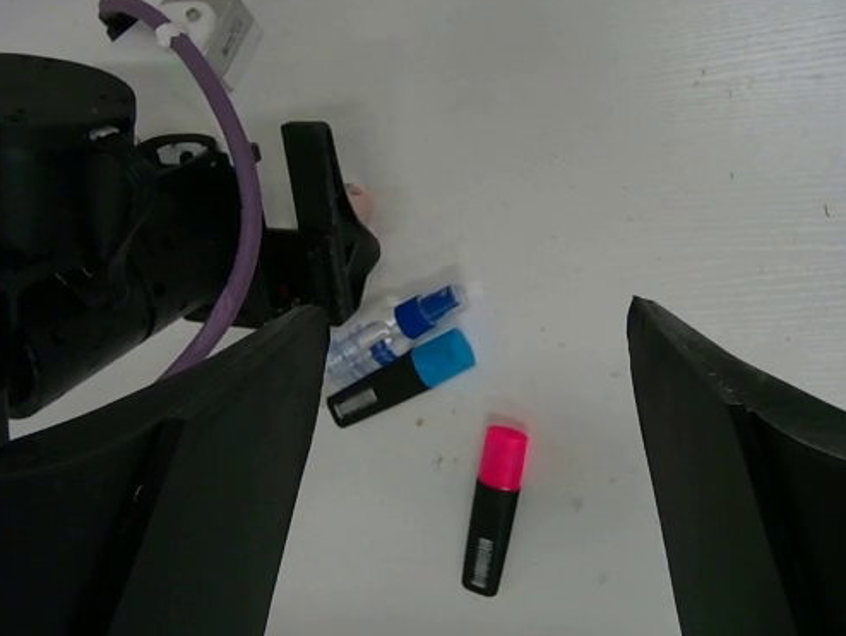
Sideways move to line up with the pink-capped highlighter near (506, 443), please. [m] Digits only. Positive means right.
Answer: 0.009
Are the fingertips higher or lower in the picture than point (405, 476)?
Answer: higher
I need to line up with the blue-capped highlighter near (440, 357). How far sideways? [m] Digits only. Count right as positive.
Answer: -0.030
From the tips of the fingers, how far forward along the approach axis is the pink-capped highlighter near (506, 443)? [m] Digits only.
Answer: 0.079
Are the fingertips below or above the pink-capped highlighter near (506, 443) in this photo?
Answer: above
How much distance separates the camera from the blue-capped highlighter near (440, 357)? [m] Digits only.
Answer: 0.409
